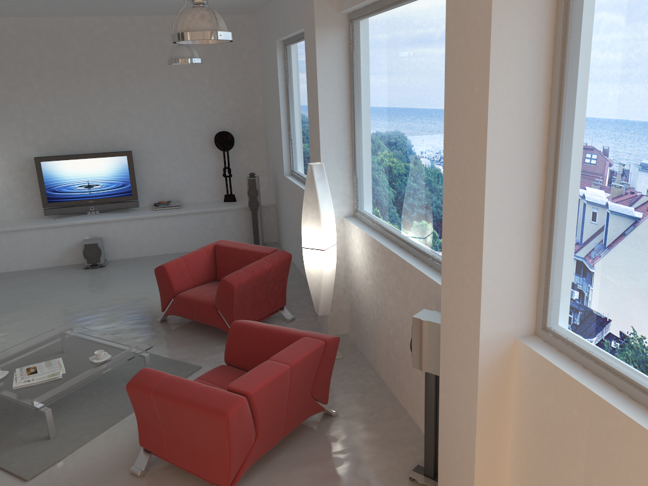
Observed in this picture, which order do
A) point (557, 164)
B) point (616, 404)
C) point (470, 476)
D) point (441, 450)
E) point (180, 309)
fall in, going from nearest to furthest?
point (616, 404) → point (557, 164) → point (470, 476) → point (441, 450) → point (180, 309)

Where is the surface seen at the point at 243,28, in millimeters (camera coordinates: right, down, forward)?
(-1241, -3331, 8700)

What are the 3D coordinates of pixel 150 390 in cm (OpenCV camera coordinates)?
(-107, 91, 346)

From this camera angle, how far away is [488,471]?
2893mm

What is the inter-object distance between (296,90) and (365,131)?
2.64 m

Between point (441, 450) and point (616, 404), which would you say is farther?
point (441, 450)

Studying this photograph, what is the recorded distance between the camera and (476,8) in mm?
2373

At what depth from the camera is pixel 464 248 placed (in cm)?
271

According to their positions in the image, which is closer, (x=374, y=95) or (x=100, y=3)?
(x=374, y=95)

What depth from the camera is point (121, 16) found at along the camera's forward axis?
27.0 feet

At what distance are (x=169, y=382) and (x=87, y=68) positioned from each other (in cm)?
642

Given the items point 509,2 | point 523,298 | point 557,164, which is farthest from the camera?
point 523,298

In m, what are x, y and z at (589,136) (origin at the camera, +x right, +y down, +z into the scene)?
(1.08, -0.43, 2.28)

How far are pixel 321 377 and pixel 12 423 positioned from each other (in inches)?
96.6

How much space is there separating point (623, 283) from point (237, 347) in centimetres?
283

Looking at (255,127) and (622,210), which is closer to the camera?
(622,210)

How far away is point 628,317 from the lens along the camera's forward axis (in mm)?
2185

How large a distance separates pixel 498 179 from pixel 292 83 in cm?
537

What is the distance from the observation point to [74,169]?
834 centimetres

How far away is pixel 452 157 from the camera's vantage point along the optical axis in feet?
8.95

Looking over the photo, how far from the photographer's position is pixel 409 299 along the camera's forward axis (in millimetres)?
3973

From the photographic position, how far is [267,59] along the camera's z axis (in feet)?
26.9

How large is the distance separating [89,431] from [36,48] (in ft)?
20.2
